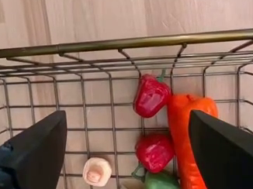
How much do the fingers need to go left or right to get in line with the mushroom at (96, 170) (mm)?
left: 20mm
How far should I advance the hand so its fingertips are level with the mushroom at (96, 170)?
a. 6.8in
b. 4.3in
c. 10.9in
b
